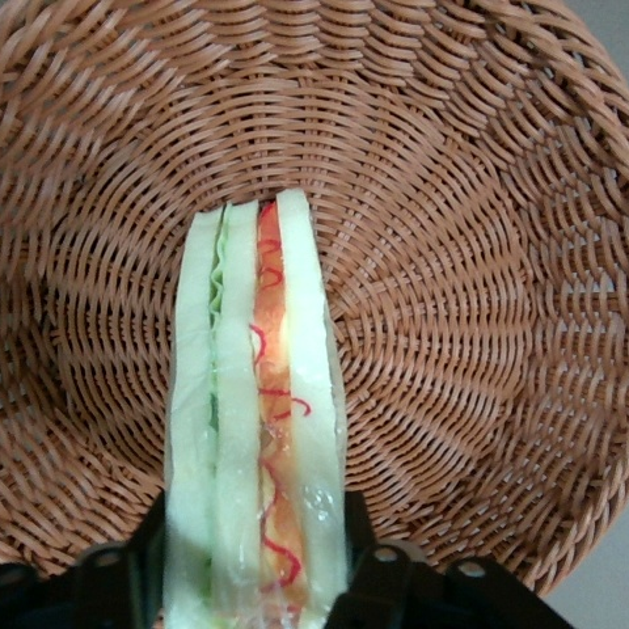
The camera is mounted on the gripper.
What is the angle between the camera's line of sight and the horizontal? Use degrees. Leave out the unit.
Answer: 79
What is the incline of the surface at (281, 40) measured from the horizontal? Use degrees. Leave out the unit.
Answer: 59
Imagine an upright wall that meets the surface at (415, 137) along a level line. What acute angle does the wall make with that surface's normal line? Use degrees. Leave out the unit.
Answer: 6
